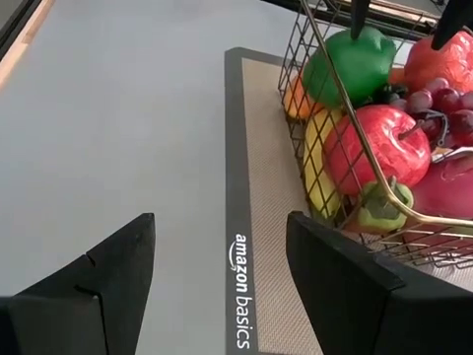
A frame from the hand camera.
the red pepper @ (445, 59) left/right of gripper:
right
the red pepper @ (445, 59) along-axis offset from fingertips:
23.7 cm
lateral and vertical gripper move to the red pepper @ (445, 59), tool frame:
right by 23.5 cm, up by 5.3 cm
